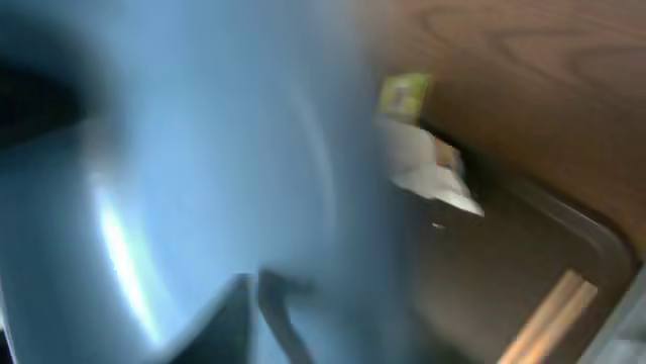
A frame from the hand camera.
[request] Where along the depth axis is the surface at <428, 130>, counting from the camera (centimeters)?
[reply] 39.5 centimeters.
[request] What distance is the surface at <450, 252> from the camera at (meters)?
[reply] 0.338 meters.
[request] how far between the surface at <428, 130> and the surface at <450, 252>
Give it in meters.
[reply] 0.146 meters.
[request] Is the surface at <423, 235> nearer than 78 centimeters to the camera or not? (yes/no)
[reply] Yes.
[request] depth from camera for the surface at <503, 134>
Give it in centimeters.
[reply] 36.4 centimeters.
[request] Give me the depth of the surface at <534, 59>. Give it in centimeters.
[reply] 38.3 centimeters.
